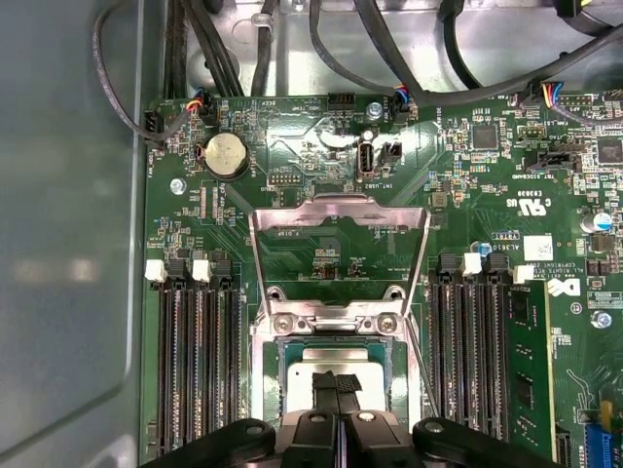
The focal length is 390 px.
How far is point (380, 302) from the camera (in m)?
0.168
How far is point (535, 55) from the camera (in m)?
0.198
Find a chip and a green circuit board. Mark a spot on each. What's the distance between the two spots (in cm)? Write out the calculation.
Chip: at (483, 134), depth ≈ 18.2 cm
Green circuit board: at (507, 175), depth ≈ 18.0 cm
Offset in the image plane ≈ 2.3 cm
Depth offset = 18.2 − 18.0 = 0.2 cm
Total distance = √(offset in the image plane² + depth offset²) = √(2.3² + 0.2²) = 2.3 cm
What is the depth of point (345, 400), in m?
0.129
